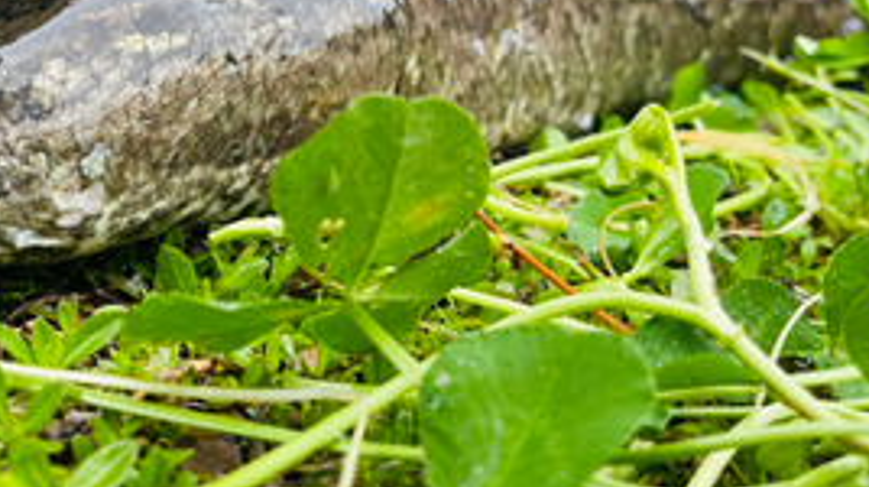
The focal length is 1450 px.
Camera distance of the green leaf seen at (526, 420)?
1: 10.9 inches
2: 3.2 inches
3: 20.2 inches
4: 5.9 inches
4
